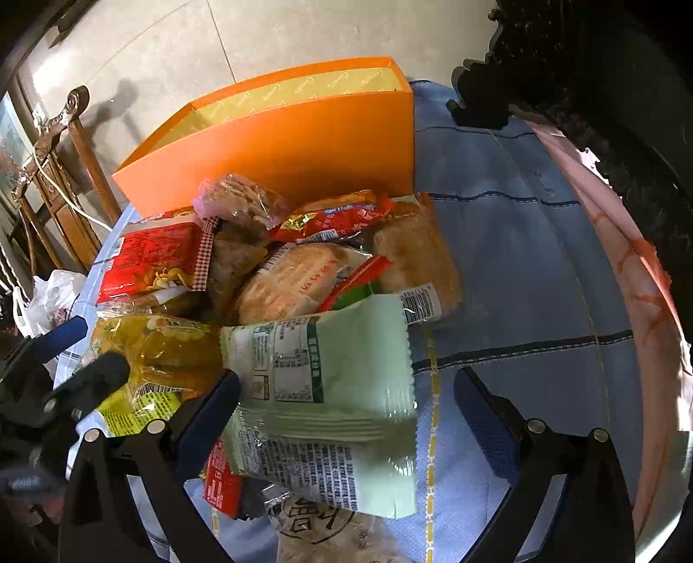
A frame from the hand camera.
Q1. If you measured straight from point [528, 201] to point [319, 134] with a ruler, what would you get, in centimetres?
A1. My estimate is 23.1 centimetres.

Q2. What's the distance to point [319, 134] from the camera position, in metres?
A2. Depth: 0.187 metres.

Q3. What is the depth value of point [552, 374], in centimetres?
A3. 14.9 centimetres or so.

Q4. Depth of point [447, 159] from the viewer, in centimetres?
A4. Approximately 28.8 centimetres.

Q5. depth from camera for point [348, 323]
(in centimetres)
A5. Its depth is about 8.9 centimetres.

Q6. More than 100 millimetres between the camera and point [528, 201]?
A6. Yes.

